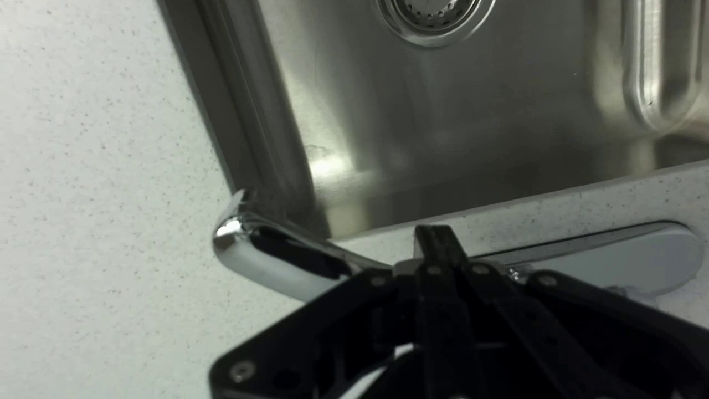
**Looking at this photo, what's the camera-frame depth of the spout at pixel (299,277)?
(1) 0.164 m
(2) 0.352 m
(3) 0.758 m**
1

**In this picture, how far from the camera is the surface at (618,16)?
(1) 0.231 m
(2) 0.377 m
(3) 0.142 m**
2

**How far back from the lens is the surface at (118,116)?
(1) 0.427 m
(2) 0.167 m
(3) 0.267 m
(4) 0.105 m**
3

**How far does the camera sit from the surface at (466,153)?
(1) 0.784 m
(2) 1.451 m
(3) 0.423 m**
3

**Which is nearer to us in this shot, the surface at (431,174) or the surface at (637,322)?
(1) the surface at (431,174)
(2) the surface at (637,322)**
2

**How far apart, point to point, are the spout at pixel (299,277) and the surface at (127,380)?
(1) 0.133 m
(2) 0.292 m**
2

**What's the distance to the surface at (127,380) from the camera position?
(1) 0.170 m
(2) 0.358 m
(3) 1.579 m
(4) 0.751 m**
2

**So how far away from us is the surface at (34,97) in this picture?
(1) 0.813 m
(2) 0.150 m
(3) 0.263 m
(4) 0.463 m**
3

